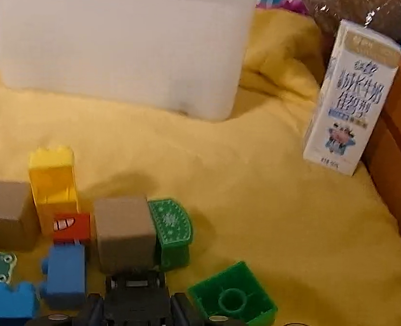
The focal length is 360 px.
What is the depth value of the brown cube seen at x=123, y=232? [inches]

Around 6.7 inches.

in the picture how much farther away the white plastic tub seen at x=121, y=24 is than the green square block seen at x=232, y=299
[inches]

4.2 inches behind.

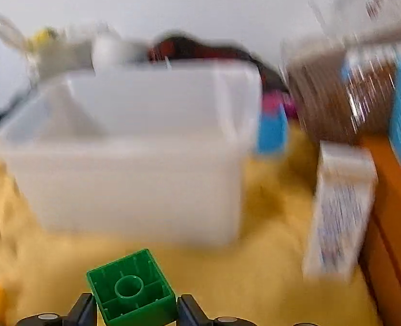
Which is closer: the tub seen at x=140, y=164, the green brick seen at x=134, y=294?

Looks like the green brick.

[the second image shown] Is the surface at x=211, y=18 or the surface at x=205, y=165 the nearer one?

The surface at x=205, y=165 is in front.

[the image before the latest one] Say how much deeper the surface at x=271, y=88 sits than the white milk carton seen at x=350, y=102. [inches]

I'd say 3.7 inches.

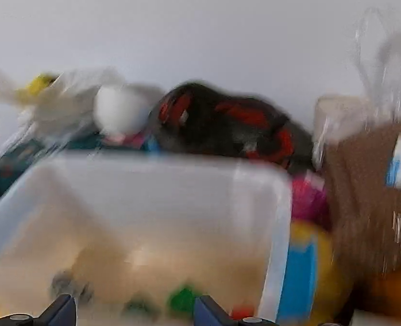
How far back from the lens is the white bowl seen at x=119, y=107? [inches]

The white bowl seen at x=119, y=107 sits about 21.4 inches away.

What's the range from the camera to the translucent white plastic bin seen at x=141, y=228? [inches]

About 15.6 inches.

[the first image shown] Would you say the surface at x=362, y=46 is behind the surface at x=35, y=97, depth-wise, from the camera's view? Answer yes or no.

No.

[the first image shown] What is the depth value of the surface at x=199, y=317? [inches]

The depth is 4.0 inches.

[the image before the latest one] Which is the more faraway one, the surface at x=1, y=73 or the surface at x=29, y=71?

The surface at x=1, y=73, it's more distant.

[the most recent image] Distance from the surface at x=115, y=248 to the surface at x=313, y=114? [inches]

About 15.4 inches apart.

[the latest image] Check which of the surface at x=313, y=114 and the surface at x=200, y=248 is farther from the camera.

Probably the surface at x=313, y=114.

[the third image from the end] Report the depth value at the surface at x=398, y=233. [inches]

Its depth is about 8.8 inches.

